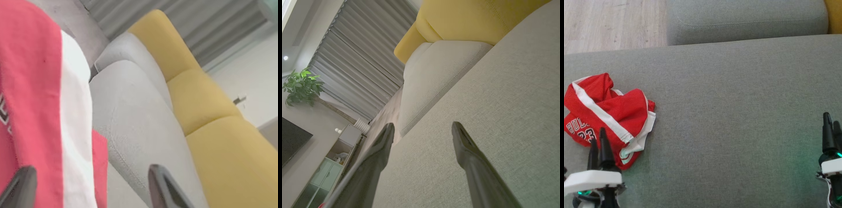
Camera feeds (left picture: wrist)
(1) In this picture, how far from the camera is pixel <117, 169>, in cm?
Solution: Its depth is about 60.9 centimetres.
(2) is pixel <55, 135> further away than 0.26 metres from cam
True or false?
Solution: False.
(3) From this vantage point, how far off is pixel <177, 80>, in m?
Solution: The camera is 2.703 metres from pixel <177, 80>.
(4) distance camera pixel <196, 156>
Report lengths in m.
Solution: Pixel <196, 156> sits about 1.477 metres away.
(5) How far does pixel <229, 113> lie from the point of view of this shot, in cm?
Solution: 177.1 centimetres or so.
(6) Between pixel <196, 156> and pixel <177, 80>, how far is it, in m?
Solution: Approximately 1.311 metres.
